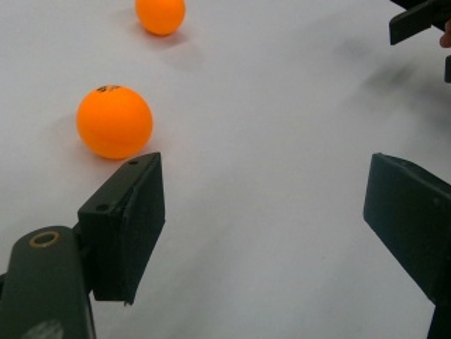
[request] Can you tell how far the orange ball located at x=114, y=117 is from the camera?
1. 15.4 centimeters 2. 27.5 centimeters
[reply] 1
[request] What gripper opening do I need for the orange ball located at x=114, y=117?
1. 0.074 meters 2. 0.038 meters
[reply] 2
